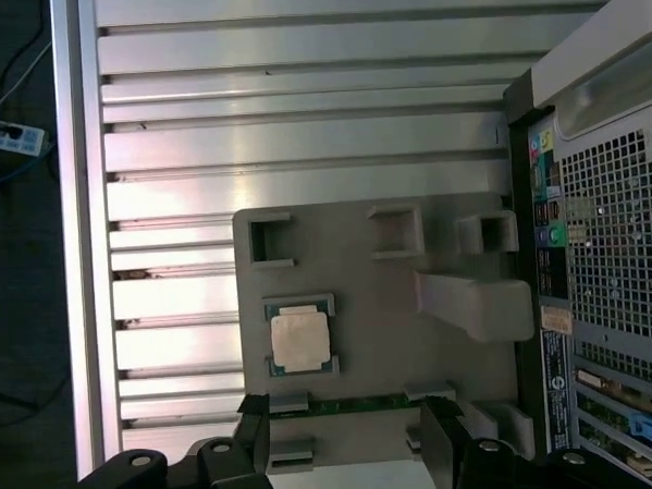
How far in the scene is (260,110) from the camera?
0.346 meters

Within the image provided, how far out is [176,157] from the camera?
34.3 centimetres

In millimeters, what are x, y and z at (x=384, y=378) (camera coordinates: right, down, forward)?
(46, 106, 340)

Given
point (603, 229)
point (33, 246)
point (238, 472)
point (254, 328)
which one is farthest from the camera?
point (33, 246)

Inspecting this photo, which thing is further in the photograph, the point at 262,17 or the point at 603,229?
the point at 262,17

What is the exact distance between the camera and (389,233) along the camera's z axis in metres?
0.342

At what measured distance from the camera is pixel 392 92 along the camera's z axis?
0.351 meters

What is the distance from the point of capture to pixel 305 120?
0.350 meters

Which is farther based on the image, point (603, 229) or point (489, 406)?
point (489, 406)

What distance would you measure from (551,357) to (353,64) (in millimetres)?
281

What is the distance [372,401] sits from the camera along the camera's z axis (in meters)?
0.334

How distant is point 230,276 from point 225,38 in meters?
0.192

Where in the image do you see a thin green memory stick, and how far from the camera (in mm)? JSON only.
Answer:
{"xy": [343, 404], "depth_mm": 331}

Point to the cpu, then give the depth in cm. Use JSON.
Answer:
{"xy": [300, 341], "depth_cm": 32.3}

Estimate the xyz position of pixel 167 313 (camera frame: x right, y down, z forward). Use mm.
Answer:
(-127, 55, 340)

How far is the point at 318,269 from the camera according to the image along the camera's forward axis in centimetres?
33.9

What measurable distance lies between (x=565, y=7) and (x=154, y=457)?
0.431 metres

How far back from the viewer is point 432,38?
0.352 m

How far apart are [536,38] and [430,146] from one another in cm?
12.7
